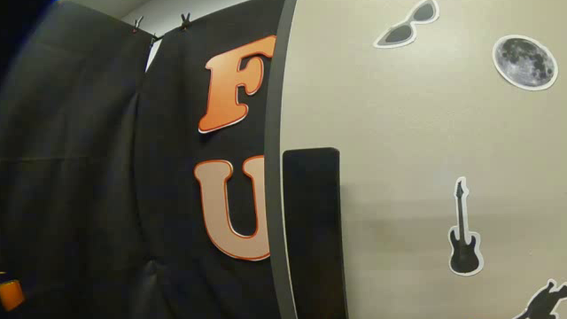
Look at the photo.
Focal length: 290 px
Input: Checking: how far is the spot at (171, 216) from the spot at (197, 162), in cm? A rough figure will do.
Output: 22 cm
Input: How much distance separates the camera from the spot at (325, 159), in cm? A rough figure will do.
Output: 14 cm
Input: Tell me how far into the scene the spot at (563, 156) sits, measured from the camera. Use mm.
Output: 111 mm
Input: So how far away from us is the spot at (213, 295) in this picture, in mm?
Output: 853 mm
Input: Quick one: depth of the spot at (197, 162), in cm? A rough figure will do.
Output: 88 cm
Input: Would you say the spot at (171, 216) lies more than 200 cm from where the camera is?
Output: no
